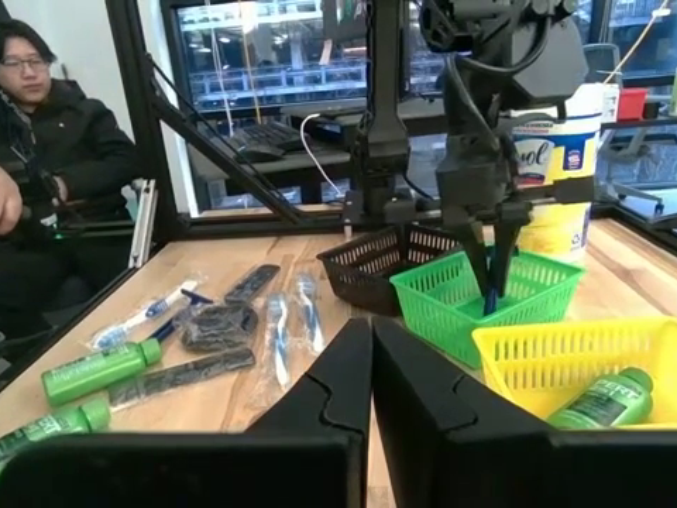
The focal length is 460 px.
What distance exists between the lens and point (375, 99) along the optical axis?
0.658 meters

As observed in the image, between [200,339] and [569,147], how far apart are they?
473 mm

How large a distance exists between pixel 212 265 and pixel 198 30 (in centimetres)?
325.4

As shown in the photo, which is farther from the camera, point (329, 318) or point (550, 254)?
point (550, 254)

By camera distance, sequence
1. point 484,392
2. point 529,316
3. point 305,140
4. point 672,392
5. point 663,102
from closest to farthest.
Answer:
1. point 484,392
2. point 672,392
3. point 529,316
4. point 305,140
5. point 663,102

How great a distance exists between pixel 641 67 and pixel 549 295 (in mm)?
3790

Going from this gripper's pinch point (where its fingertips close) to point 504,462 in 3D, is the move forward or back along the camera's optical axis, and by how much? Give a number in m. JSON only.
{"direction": "back", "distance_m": 0.067}

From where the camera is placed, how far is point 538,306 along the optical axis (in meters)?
0.413

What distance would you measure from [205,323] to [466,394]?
0.455m

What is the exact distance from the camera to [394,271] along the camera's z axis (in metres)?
0.621

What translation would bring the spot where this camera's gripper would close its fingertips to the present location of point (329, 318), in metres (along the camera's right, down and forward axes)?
(-0.019, 0.052, 0.399)

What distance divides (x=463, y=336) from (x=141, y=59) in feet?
2.095

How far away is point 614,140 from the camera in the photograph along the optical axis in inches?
133.01

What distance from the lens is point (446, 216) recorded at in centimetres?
40.8

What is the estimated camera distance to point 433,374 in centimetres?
7.3

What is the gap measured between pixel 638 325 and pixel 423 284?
19.8 cm

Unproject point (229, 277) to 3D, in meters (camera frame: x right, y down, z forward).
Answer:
(-0.155, 0.033, 0.646)

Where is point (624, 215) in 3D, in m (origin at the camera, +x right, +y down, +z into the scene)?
(0.460, -0.063, 0.737)

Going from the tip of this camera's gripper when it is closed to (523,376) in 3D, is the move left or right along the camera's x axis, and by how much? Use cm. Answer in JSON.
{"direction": "right", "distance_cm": 13.6}

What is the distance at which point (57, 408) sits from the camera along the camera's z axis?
1.293 feet

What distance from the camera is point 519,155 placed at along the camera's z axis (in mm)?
570

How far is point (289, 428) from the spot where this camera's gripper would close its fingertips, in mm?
55

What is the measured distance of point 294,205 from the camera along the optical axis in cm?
85.7

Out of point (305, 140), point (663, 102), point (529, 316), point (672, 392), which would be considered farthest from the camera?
point (663, 102)

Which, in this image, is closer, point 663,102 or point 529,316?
point 529,316

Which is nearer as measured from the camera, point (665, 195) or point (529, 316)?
point (529, 316)

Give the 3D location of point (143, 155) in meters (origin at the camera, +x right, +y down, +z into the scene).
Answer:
(-0.327, -0.164, 0.756)
